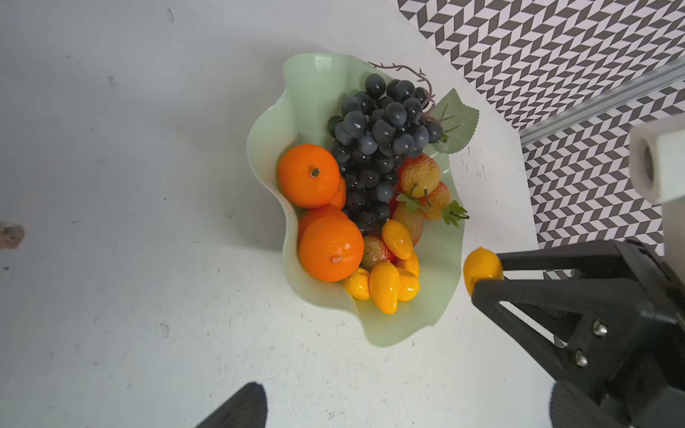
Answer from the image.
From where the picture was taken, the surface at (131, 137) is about 19.7 centimeters away.
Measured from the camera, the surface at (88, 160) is 18.4 centimeters away.
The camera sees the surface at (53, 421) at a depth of 15.5 centimeters.
